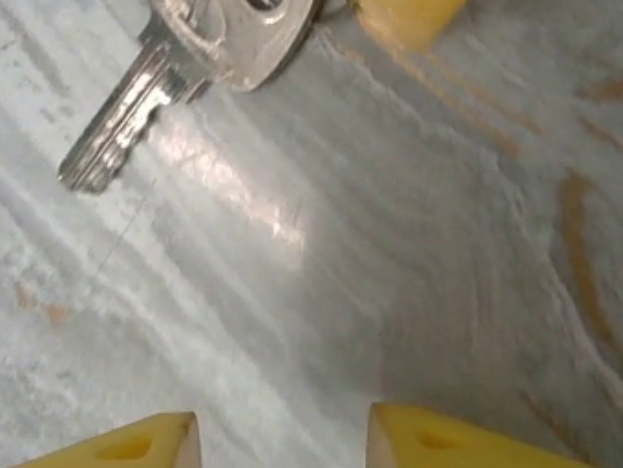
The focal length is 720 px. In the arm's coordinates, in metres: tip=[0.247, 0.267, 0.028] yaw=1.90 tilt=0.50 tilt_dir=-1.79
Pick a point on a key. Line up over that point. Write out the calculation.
Key: pixel (207, 35)
Where the gripper would land: (320, 398)
Offset right in the picture ≈ -0.016 m
Offset up in the picture ≈ 0.052 m
Picture right, in the arm's axes = (cos(yaw), sin(yaw)) = (cos(1.90), sin(1.90)) = (-0.323, 0.946)
Picture up, in the arm's axes = (-sin(yaw), cos(yaw)) = (-0.946, -0.323)
Move = offset right × picture right + offset up × picture up = -0.016 × (-0.323, 0.946) + 0.052 × (-0.946, -0.323) = (-0.044, -0.032) m
New position = tip + move = (0.247, 0.267) + (-0.044, -0.032) = (0.203, 0.235) m
Length of the move = √((-0.044)² + (-0.032)²) = 0.054 m
Lined up already (within 0.02 m)? 0.054 ≥ 0.02, so no
